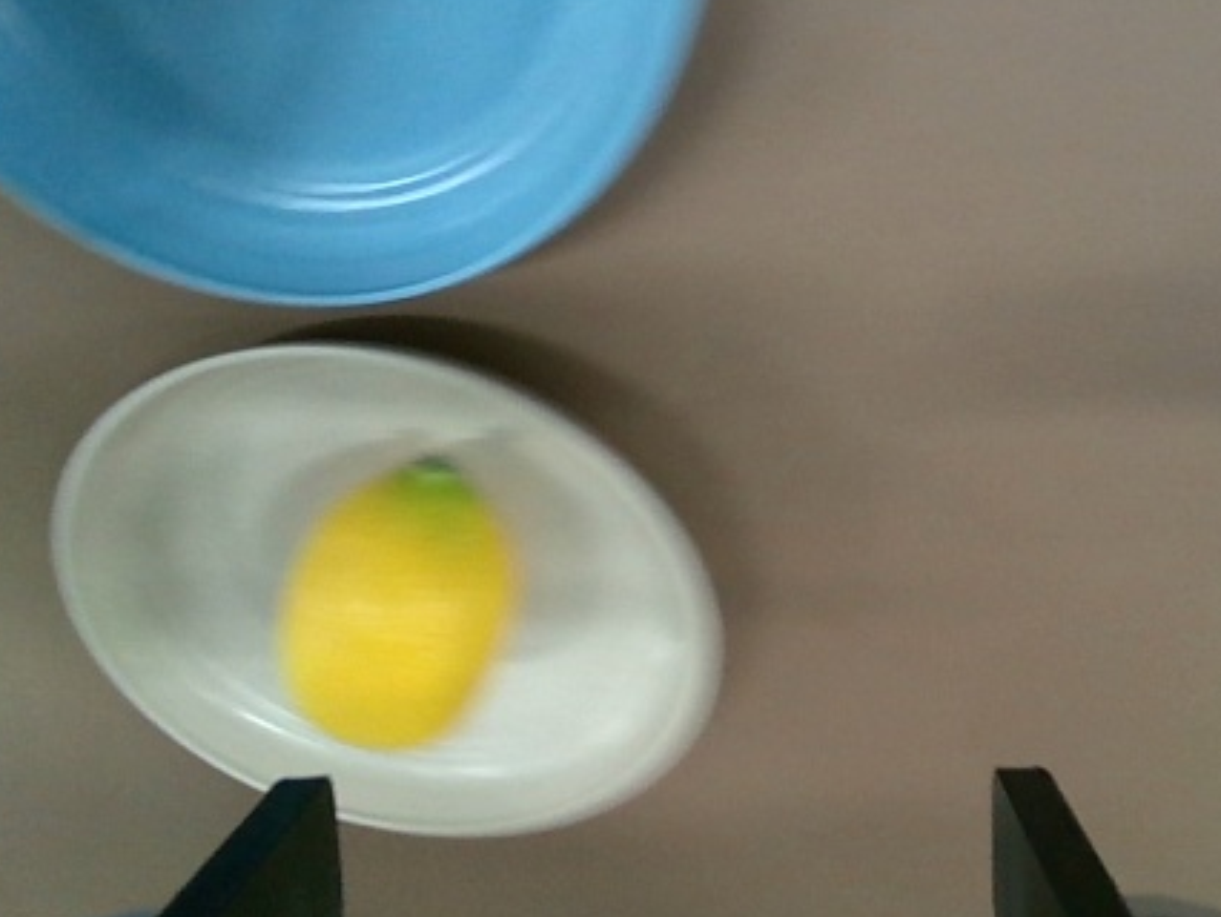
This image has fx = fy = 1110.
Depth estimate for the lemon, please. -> 12.2 inches
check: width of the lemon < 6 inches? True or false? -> true
